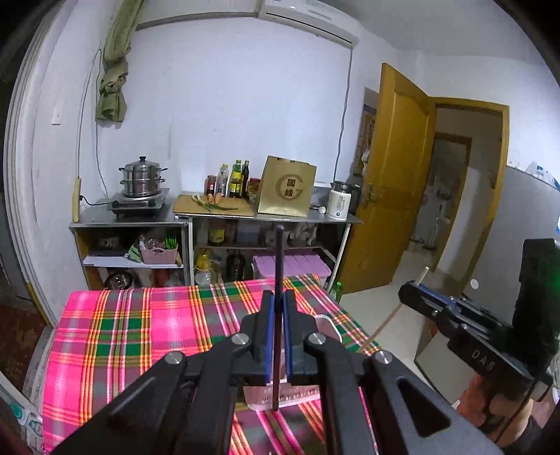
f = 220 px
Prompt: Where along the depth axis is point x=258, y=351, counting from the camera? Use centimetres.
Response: 7.4 cm or so.

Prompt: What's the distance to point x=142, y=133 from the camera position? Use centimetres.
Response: Somewhere near 111.1 cm.

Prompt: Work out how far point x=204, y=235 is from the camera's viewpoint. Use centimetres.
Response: About 142.4 cm.

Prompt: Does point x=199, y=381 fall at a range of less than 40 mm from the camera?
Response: No.

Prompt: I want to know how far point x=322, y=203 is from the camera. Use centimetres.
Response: Approximately 150.4 cm.

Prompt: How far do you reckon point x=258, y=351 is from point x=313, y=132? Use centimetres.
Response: Around 169.4 cm.

